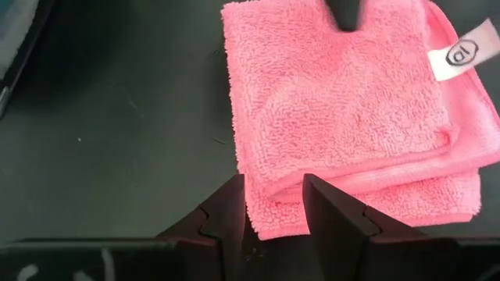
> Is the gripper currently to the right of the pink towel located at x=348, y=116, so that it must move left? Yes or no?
No
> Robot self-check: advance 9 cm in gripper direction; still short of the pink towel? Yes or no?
No
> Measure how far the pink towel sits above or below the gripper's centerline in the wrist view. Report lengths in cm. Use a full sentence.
Relative to where the jaws point in the wrist view, the pink towel is 1.9 cm up.
